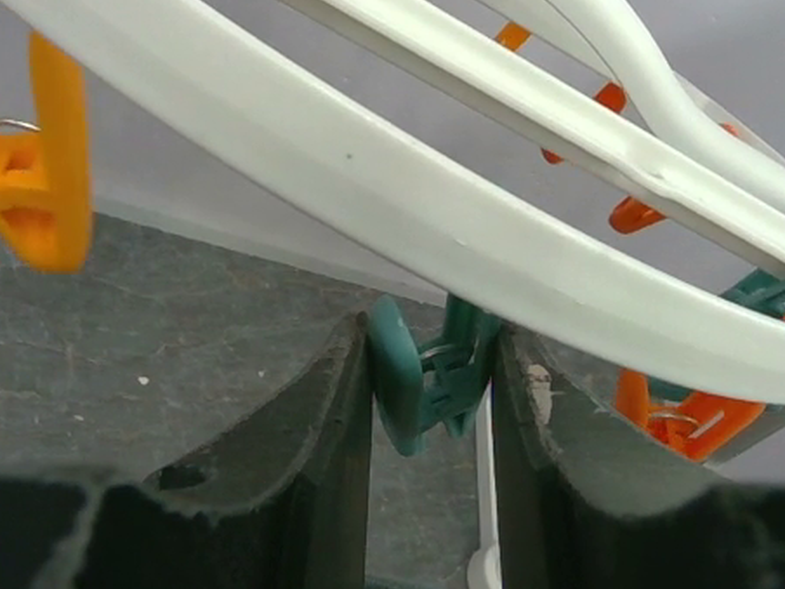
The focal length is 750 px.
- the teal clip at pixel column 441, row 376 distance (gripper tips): 0.7 in
